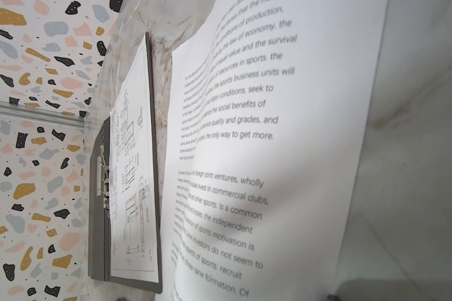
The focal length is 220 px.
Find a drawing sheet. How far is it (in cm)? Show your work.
Pixel: (131, 189)
Edge pixels: (128, 72), (134, 279)
Apparent span = √((134 − 128)² + (279 − 72)²) = 207 px
Actual span ≈ 29.9 cm
Distance = focal length × actual span ÷ apparent span = 220 × 29.9 ÷ 207 = 31.8 cm
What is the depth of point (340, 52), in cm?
9.5
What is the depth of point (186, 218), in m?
0.165
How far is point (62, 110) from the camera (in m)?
0.793
